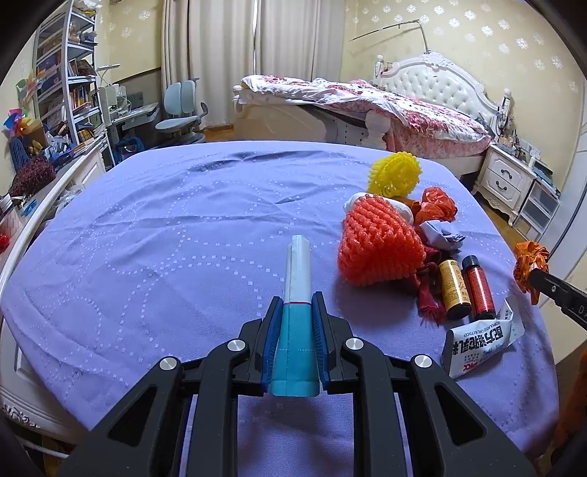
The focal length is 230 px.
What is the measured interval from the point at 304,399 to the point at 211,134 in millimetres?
2925

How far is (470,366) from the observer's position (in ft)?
0.35

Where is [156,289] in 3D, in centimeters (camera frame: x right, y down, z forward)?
(-11.9, 3.7, 16.4)

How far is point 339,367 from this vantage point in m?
0.07

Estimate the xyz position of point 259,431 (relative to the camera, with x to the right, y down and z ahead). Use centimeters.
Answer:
(-2.1, 10.7, 9.7)

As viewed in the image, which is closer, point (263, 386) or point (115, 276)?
point (263, 386)

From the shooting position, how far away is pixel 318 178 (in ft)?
1.01

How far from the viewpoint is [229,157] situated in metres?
0.35

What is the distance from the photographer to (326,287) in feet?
0.57

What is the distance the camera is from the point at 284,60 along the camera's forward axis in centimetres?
219.6

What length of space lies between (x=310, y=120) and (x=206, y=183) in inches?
35.07

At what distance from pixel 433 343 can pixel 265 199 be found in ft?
0.75

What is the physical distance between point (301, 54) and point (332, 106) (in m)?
2.48

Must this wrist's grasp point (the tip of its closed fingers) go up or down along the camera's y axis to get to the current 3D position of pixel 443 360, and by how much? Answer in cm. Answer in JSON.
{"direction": "down", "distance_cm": 4.9}

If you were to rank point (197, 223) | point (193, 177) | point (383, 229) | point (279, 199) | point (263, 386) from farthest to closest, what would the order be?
point (193, 177) > point (279, 199) > point (197, 223) > point (383, 229) > point (263, 386)

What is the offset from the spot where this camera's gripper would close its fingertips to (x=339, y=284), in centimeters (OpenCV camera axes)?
(3.6, -0.4, 4.8)

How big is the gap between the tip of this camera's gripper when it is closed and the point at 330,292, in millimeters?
50

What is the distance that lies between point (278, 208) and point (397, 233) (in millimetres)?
145

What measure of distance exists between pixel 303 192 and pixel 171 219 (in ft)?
0.54

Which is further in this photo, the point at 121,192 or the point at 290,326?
the point at 121,192

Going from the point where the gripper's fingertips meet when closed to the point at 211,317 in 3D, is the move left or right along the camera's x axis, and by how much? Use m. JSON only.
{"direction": "left", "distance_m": 0.061}

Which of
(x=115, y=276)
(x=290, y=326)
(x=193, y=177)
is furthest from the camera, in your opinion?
(x=193, y=177)

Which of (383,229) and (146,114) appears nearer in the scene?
(383,229)

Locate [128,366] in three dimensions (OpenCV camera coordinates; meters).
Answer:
(-0.120, 0.086, 0.112)

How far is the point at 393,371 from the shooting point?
0.06 m

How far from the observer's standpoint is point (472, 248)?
0.21 meters

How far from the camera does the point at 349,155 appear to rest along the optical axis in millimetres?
377
